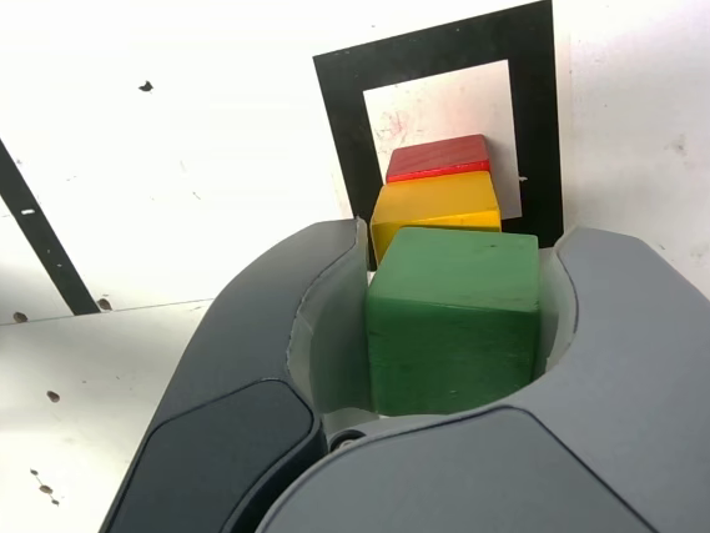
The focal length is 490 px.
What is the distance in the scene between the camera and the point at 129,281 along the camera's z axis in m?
0.28

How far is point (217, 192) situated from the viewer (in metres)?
0.25

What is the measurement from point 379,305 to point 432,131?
126 millimetres

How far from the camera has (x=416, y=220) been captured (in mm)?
155

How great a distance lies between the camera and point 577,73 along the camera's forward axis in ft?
0.64

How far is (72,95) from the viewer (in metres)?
0.23

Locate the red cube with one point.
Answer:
(438, 157)

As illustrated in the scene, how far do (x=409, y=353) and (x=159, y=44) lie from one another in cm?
18.5

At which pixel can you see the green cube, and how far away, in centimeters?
[456,316], 10.9 centimeters

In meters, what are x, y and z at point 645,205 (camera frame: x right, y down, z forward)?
(0.131, -0.028, 0.216)

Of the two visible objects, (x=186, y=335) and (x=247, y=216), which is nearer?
(x=247, y=216)

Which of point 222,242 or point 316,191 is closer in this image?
point 316,191

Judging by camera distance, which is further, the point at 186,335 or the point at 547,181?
the point at 186,335

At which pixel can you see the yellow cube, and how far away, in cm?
(436, 206), 16.0 cm

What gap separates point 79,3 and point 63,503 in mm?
392

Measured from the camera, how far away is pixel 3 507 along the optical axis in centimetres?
42.8

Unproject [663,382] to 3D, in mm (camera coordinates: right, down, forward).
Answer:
(41, 15, 63)

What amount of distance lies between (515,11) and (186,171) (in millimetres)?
165

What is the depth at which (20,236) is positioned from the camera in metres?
0.28

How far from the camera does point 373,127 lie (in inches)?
8.62
